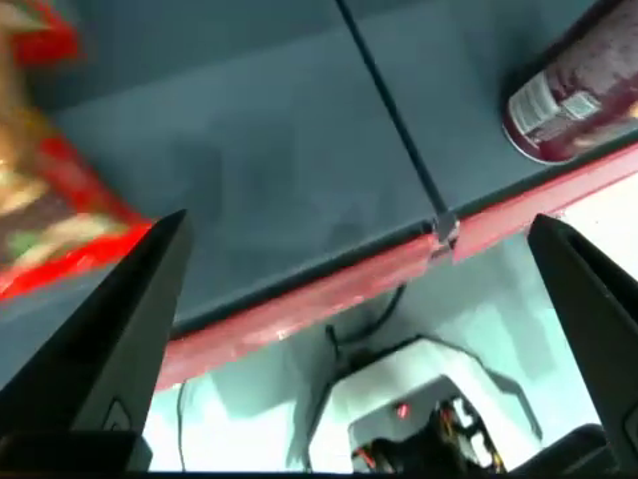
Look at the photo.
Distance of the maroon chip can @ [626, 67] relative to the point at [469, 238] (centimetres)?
about 12.2 cm
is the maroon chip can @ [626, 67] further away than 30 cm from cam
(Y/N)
N
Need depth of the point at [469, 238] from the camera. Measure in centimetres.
about 27.6 cm
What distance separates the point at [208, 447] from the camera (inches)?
about 39.1 in
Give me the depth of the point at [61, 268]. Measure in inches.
about 8.2 in
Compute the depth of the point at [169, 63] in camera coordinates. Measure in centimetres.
about 26.3 cm
